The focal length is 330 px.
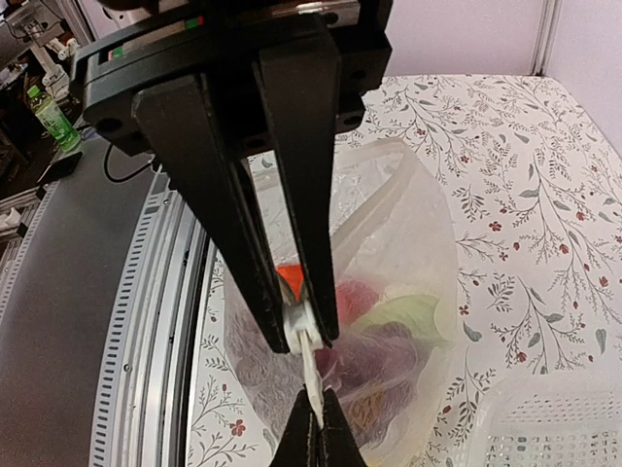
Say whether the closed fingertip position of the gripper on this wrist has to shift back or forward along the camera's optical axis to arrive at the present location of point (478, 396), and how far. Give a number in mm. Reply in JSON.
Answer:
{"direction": "forward", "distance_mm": 190}

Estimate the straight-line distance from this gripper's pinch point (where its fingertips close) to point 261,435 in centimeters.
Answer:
26.5

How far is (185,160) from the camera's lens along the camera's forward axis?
7.7 centimetres

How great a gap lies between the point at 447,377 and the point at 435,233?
18.0 centimetres

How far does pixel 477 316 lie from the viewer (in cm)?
33.2

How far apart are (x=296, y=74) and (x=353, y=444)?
88mm

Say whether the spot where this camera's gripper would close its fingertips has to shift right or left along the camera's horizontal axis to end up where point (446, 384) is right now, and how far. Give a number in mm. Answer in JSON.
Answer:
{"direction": "right", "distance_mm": 137}

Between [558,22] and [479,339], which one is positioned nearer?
[479,339]

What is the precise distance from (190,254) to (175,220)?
7.9 cm

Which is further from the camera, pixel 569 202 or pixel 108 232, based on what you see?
pixel 108 232

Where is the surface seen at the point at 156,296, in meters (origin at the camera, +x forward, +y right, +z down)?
(0.417, -0.214, 0.089)

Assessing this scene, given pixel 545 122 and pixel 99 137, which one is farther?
pixel 99 137

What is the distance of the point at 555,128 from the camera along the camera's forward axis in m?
0.474

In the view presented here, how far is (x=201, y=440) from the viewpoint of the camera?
11.86 inches

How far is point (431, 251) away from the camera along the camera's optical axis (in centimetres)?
38.7

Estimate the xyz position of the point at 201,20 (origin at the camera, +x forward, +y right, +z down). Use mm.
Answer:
(77, -31, -59)

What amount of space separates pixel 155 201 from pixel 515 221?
22.01 inches

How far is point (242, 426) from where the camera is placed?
0.306 metres

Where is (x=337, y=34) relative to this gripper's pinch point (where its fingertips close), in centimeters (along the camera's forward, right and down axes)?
(0.1, 0.7, -11.6)

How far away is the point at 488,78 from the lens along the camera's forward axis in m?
0.585

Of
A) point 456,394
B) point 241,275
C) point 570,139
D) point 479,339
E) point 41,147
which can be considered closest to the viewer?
point 241,275

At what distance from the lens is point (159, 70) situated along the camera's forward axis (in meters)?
0.072

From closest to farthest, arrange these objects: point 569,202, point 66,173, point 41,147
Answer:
1. point 569,202
2. point 66,173
3. point 41,147

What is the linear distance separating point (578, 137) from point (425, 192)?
0.353m

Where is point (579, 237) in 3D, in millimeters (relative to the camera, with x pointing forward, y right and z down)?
(354, 368, 9)

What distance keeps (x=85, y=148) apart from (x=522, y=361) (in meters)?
0.986

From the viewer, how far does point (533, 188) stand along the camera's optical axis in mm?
413
